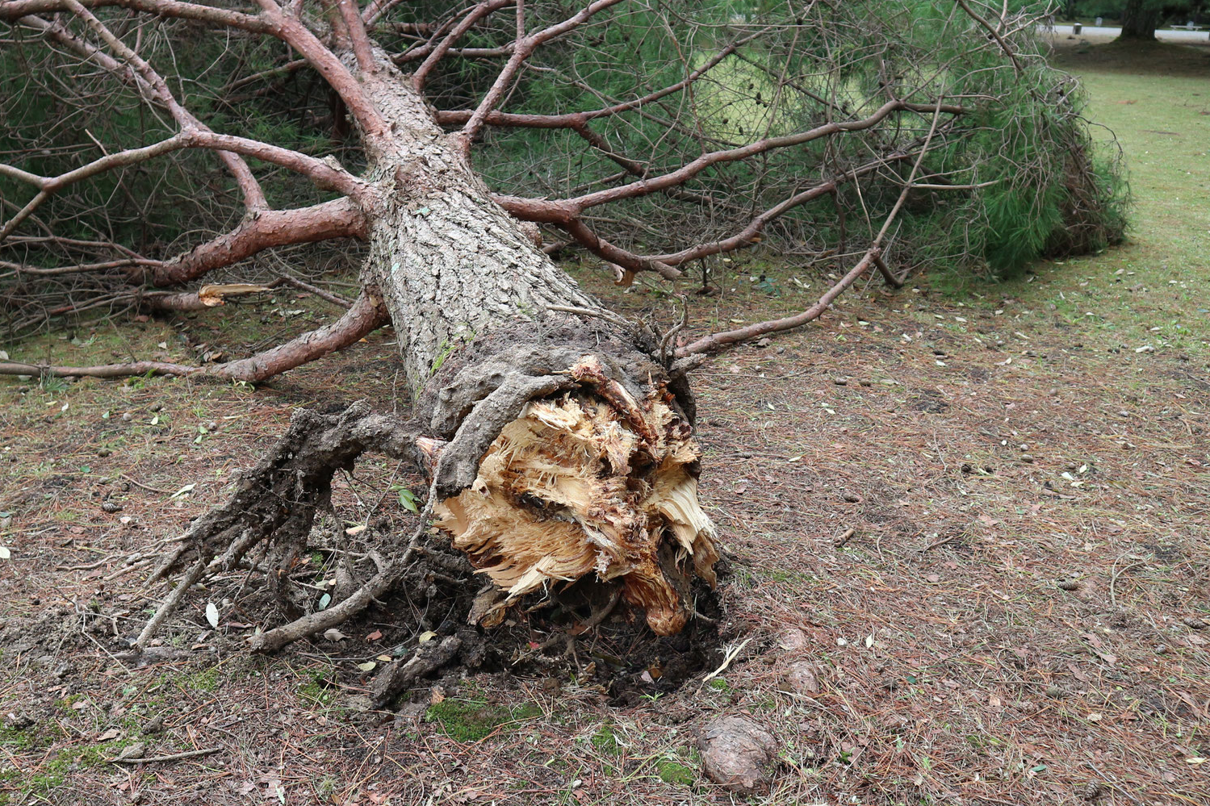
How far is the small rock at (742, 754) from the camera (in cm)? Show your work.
Endpoints: (698, 746), (777, 746)
Real span: about 16.2 cm
Apparent span = 777 - 698 = 79 px
Focal length: about 1010 px
Depth = focal length * real span / apparent span = 1010 * 16.2 / 79 = 207.1 cm
